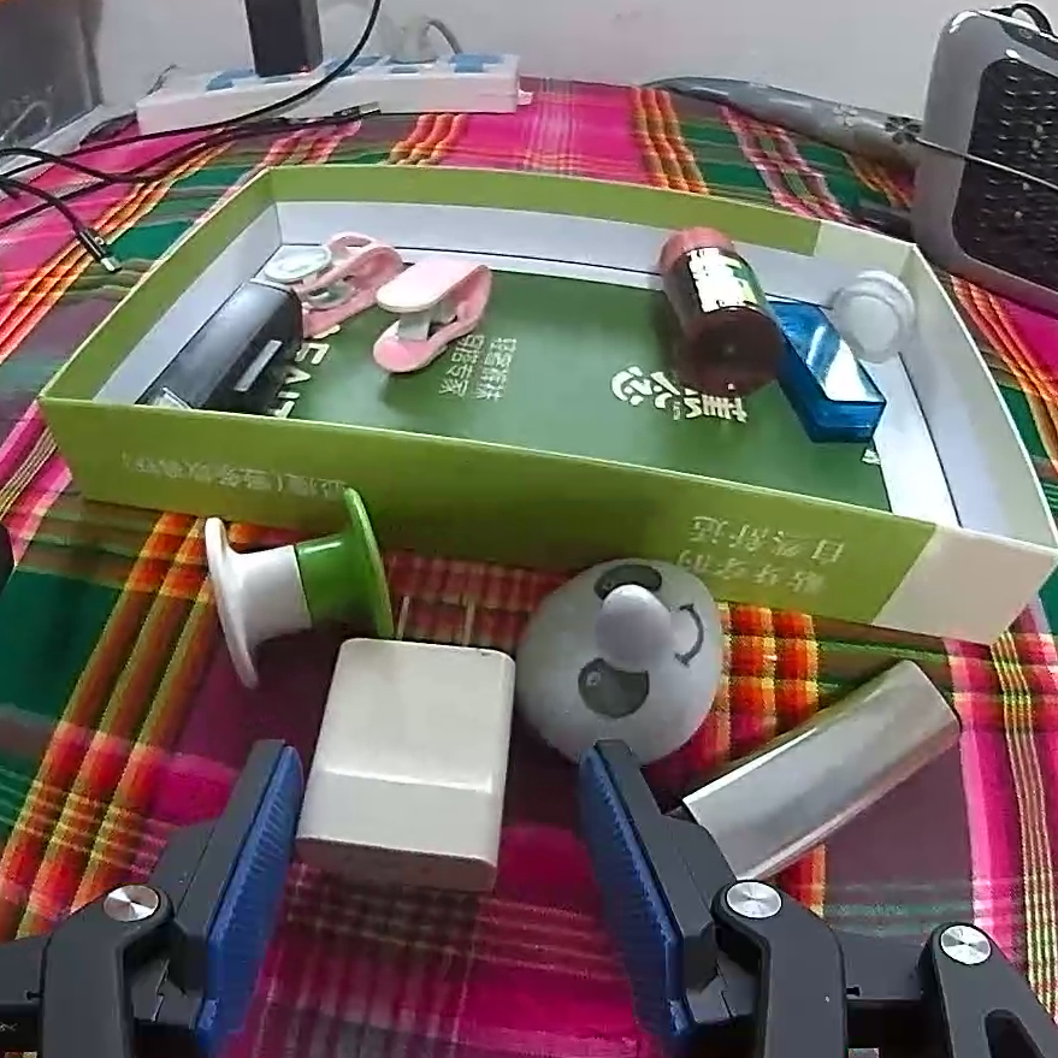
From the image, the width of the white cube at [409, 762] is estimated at 0.031 metres.
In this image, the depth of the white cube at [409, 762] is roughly 0.117 metres.
